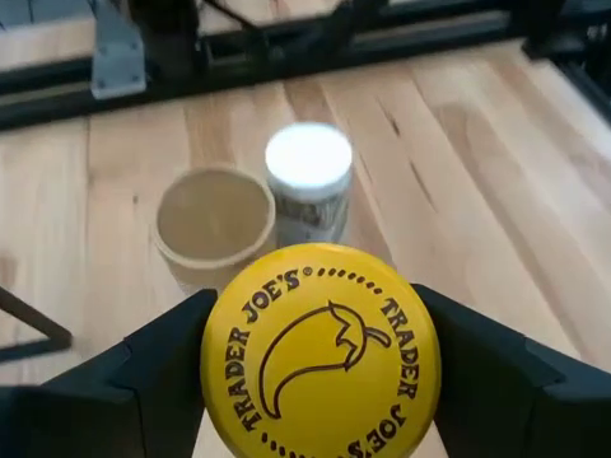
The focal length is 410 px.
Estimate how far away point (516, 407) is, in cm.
6.4
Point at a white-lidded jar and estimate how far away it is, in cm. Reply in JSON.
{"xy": [309, 153], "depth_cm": 21.1}
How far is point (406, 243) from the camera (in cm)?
30.3
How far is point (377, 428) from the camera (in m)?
0.073
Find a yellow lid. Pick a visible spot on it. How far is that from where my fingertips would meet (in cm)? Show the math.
Where the fingertips would meet: pixel (316, 305), depth ≈ 11.0 cm
Yellow lid: pixel (321, 347), depth ≈ 7.6 cm
Ahead = object depth - fingertip depth = 7.6 - 11.0 = -3.4 cm
Right of the fingertips ≈ -0.2 cm
Down from the fingertips ≈ 0.2 cm
Distance = √(ahead² + right² + down²) = √((-3.4)² + (-0.2)² + 0.2²) = 3.4 cm
